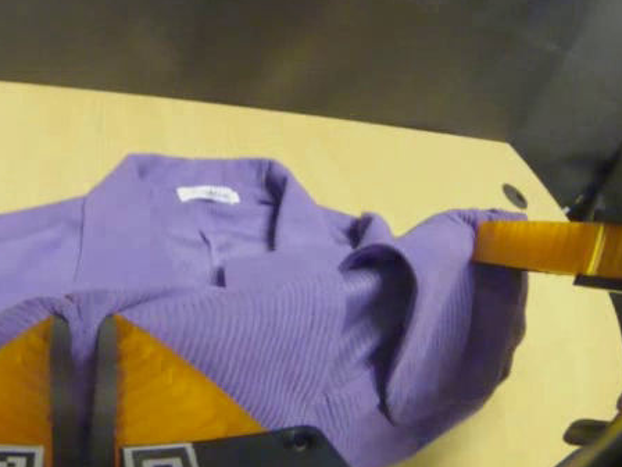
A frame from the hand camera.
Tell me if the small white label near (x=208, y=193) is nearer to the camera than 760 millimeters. yes
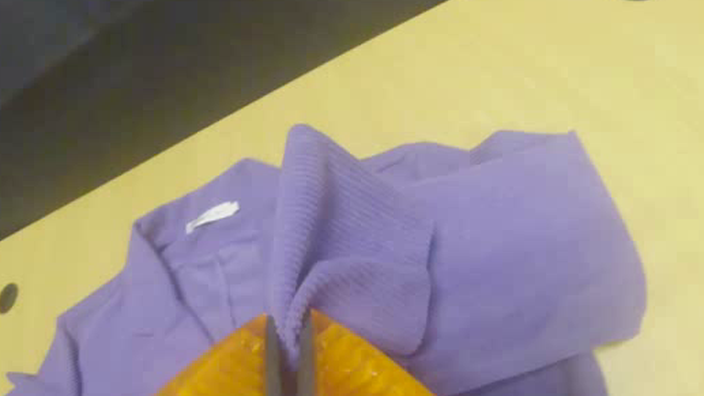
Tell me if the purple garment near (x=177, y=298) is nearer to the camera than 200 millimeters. no
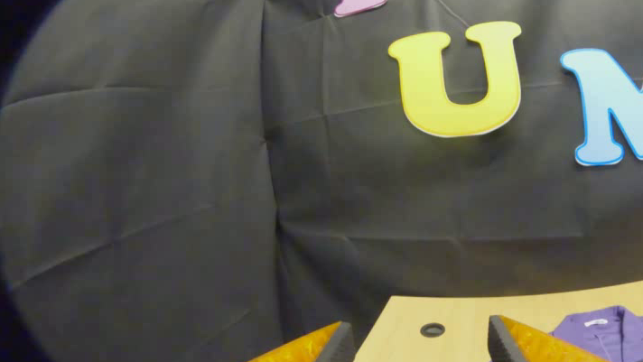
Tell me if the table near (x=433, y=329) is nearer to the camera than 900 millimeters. yes
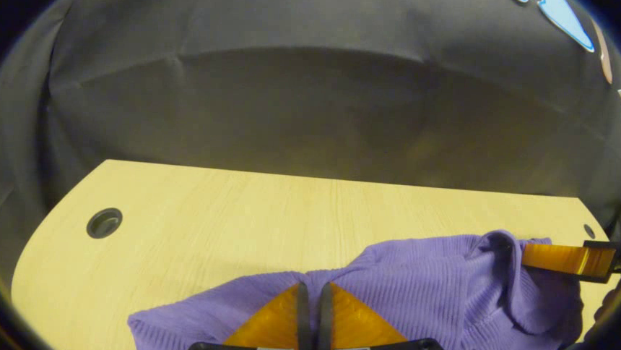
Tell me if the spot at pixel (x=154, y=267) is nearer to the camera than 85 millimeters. no
